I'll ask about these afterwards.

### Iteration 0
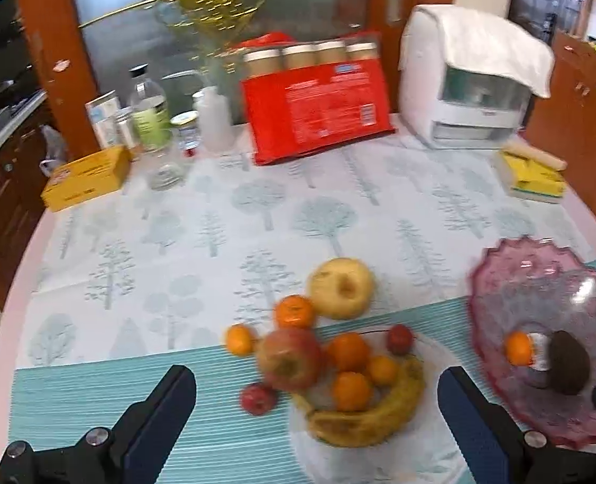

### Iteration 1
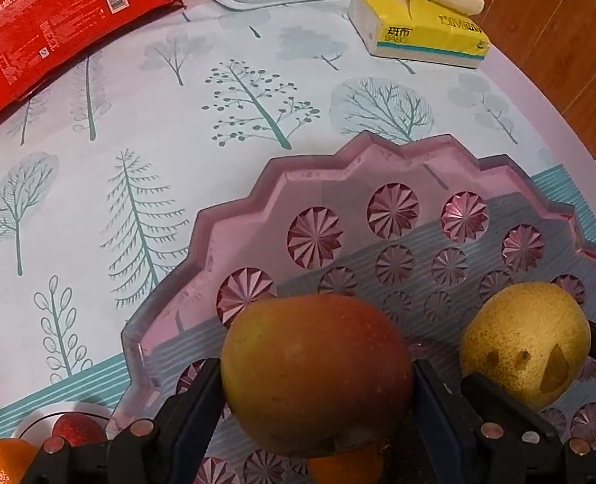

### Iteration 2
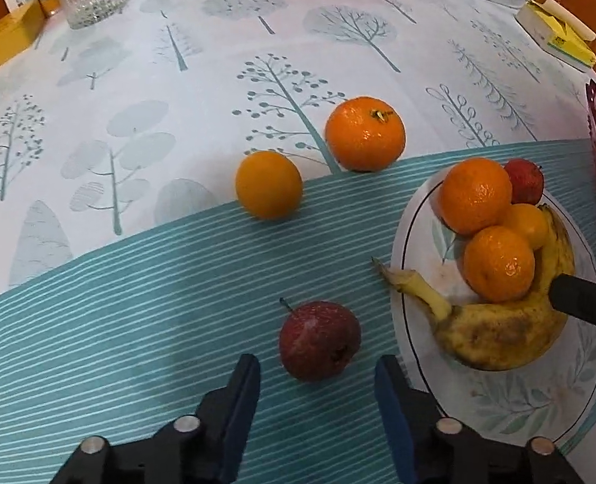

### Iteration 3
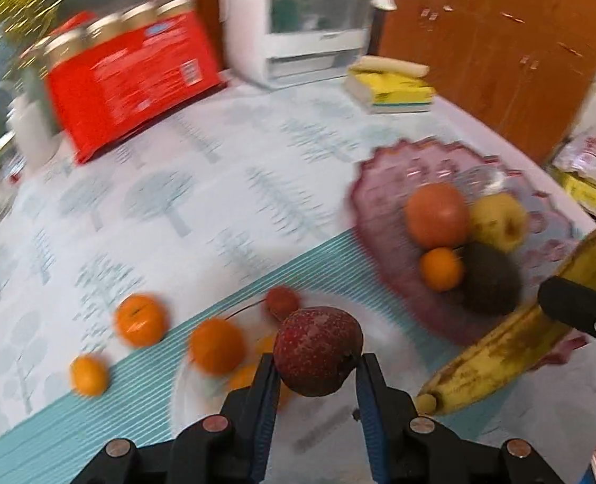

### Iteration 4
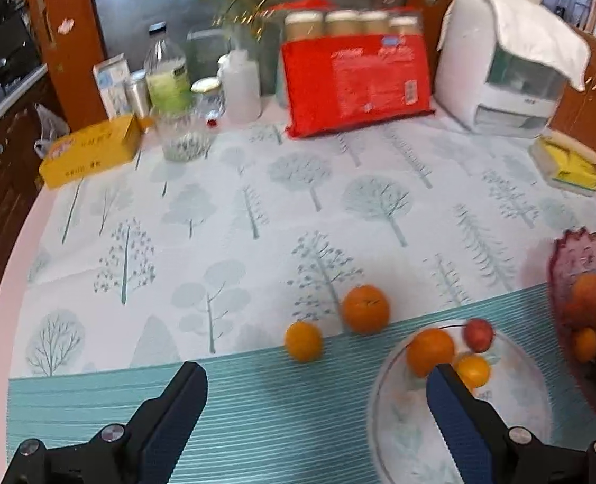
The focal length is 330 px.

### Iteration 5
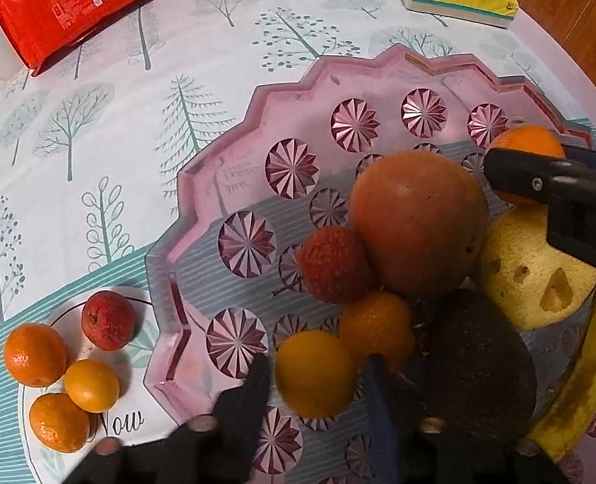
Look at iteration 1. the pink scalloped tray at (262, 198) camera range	5.2 inches.
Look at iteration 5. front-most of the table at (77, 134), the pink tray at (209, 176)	The pink tray.
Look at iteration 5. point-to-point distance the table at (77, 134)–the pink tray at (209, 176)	8.1 inches.
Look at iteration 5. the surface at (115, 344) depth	6.1 inches.
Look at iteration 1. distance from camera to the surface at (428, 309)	6.8 inches.
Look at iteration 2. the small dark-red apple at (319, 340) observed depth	4.7 inches.
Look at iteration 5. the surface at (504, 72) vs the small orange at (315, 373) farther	The surface at (504, 72).
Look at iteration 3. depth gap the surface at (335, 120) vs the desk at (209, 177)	4.2 inches.
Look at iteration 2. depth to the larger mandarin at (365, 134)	6.3 inches.
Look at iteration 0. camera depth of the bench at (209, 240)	17.9 inches.
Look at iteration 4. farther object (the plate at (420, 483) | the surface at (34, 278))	The surface at (34, 278).
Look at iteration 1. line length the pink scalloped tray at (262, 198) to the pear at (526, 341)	5.1 inches.
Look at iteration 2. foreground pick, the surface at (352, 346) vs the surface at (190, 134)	The surface at (352, 346).
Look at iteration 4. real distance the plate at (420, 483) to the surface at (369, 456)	2.1 inches.
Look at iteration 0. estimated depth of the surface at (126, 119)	22.0 inches.
